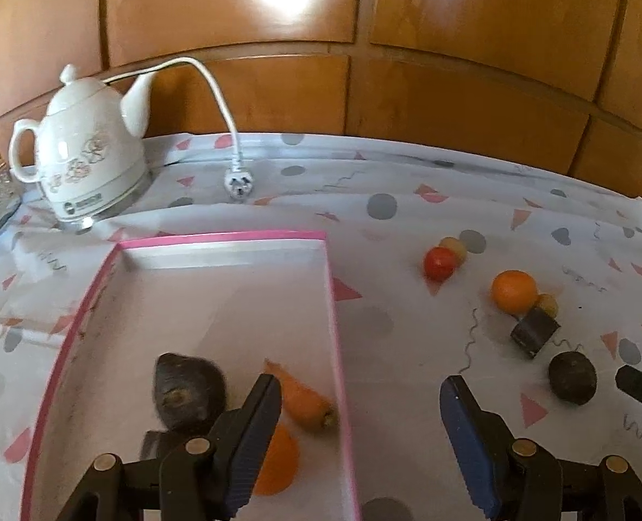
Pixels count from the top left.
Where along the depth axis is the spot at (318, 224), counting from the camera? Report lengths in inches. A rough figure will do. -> About 12 in.
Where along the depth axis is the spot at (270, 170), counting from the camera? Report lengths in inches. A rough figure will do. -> About 16 in.
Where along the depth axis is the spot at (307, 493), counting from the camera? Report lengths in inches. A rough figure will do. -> About 6 in.
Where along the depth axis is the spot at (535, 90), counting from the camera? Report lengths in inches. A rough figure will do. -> About 14 in.
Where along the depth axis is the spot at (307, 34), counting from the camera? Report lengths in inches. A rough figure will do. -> About 14 in.
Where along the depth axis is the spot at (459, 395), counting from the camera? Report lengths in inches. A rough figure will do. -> About 4 in.
